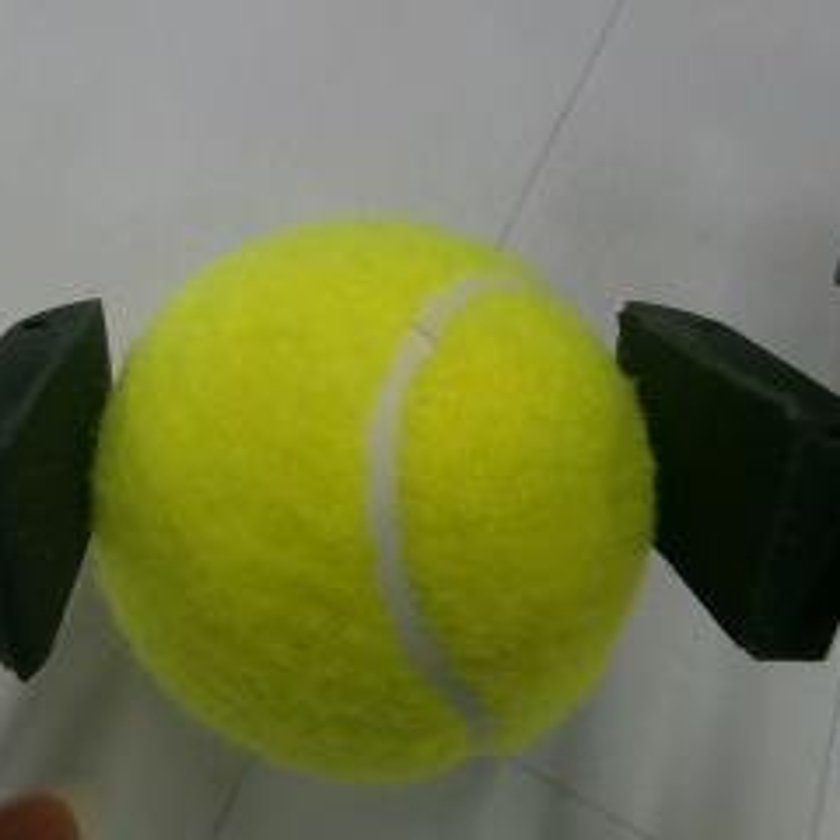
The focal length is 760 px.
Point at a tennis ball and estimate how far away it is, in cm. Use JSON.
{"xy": [376, 460], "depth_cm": 5.9}
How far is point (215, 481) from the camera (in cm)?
6.2
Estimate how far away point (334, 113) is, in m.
0.16
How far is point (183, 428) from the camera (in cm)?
6.5
